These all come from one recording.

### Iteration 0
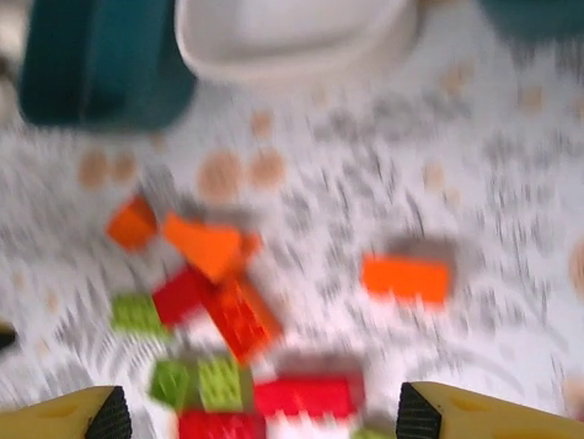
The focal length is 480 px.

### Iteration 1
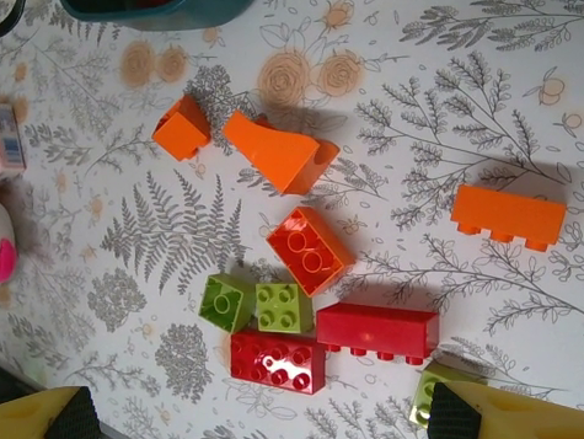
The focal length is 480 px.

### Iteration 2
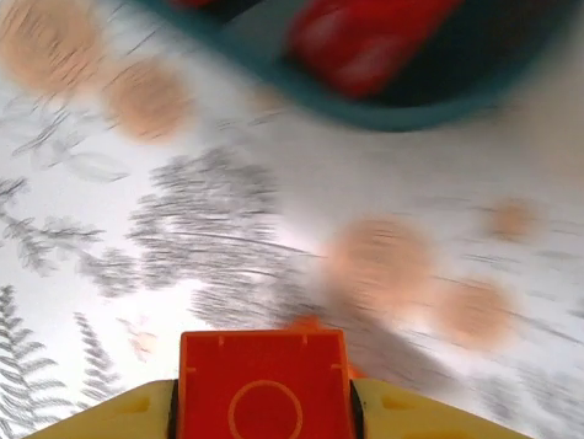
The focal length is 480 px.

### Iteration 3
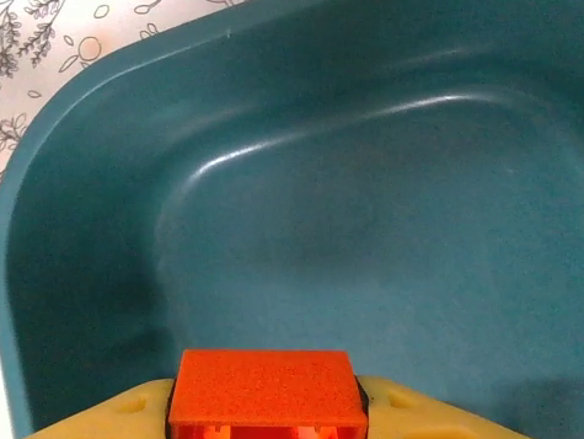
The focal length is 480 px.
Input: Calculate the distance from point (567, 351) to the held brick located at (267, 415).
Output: Looks like 10.7 cm.
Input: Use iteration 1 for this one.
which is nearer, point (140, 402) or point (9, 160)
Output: That would be point (140, 402).
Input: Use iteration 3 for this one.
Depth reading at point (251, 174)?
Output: Around 15.3 cm.
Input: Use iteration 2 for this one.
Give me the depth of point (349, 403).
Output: That's 8.3 cm.
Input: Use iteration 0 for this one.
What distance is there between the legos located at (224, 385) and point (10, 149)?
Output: They're about 37.1 cm apart.
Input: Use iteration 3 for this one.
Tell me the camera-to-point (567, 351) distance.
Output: Point (567, 351) sits about 14.3 cm away.
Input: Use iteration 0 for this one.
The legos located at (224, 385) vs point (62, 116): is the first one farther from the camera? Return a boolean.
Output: false
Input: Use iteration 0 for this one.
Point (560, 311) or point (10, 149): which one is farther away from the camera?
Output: Point (10, 149) is more distant.
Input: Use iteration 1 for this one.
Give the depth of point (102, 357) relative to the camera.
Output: That's 42.3 cm.
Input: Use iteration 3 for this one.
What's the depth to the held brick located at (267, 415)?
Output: I'd estimate 7.7 cm.
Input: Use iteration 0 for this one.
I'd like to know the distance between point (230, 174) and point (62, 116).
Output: I'd say 17.9 cm.
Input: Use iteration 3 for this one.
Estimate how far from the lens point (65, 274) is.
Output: 12.3 cm.
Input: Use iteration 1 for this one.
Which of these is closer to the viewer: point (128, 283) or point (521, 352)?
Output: Point (521, 352) is the nearer one.
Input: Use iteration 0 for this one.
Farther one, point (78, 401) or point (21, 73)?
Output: Point (21, 73) is further.
